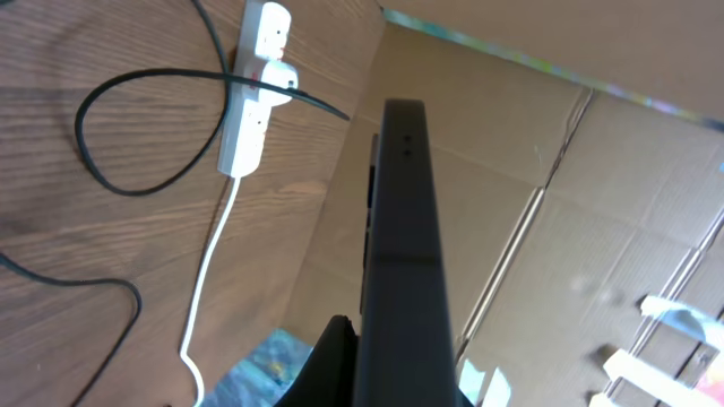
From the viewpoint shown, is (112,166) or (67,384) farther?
(67,384)

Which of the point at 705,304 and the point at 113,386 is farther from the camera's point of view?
the point at 705,304

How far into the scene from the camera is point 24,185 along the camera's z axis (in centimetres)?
26.1

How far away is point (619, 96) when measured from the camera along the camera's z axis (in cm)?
69.6

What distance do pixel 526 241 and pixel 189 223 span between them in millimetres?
656

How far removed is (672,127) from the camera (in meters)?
0.679

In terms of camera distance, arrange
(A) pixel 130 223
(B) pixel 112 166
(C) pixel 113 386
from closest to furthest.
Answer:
(B) pixel 112 166
(A) pixel 130 223
(C) pixel 113 386

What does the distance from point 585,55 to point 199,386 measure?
2.861 ft

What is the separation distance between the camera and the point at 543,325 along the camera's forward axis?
31.44 inches

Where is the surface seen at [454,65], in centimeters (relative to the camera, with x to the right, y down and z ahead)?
(19.2, -29.4, 77.2)

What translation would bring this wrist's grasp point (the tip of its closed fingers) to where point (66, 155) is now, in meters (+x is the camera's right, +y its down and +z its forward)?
(-0.227, -0.071, 0.184)

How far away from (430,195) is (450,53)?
0.775 metres

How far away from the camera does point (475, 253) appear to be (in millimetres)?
818

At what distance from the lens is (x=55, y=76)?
25.2 cm

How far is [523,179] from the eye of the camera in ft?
2.512

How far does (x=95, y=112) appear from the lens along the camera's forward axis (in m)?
0.288

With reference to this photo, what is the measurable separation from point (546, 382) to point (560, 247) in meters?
0.314

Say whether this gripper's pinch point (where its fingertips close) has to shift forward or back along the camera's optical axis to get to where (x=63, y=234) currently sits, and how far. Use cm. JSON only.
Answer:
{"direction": "forward", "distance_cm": 20.9}

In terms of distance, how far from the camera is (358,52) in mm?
723

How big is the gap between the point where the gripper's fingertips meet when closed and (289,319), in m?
0.954

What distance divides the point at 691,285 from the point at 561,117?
0.411 m

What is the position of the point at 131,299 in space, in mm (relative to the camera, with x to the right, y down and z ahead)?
(-261, 107, 411)

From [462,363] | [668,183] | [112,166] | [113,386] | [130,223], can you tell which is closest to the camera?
[112,166]

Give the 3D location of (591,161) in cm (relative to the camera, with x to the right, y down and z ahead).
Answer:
(45.2, -8.6, 72.4)

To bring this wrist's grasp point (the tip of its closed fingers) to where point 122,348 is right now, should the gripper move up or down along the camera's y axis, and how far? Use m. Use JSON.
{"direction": "down", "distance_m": 0.137}

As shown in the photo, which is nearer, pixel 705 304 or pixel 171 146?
pixel 171 146

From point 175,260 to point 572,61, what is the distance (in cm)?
71.3
